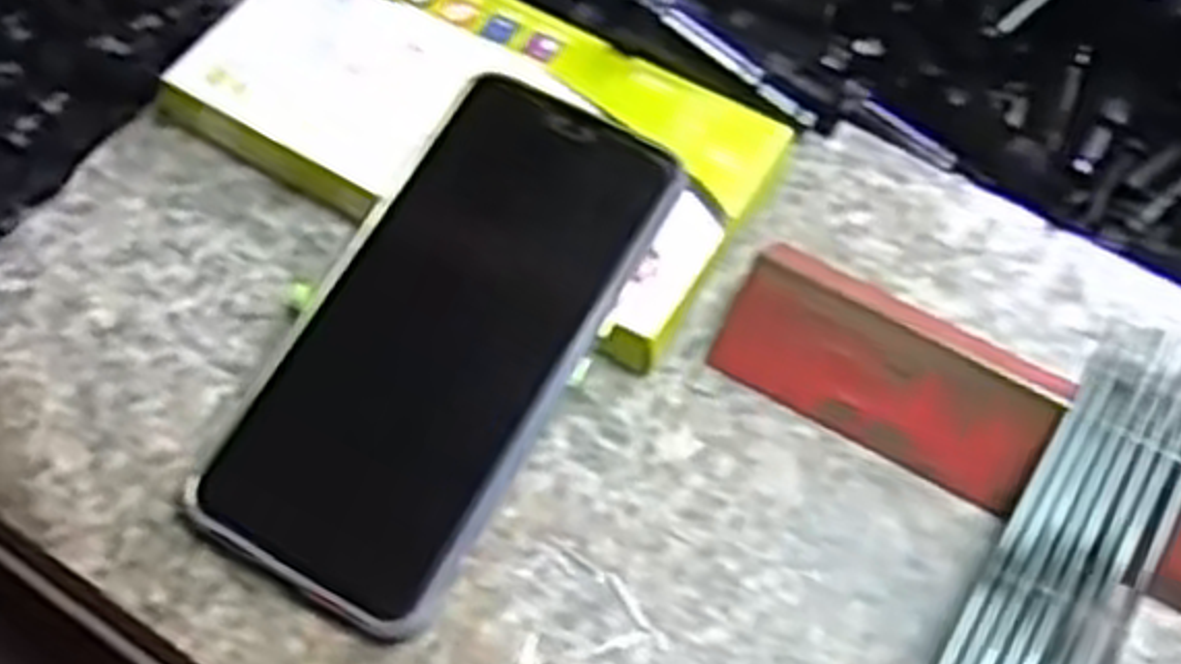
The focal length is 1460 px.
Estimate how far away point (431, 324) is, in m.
0.397
